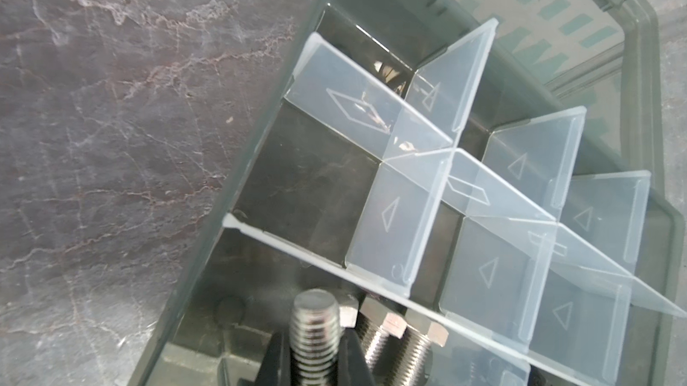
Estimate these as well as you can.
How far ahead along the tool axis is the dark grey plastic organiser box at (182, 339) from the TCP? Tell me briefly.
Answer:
Roughly 0.027 meters.
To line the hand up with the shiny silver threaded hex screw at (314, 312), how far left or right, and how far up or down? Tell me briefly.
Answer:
About 0.001 meters right and 0.020 meters up.
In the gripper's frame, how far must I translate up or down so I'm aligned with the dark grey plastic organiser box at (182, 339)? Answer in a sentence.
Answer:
It's 0.029 meters down.
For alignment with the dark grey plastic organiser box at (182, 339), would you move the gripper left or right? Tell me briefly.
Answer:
Left, no doubt.
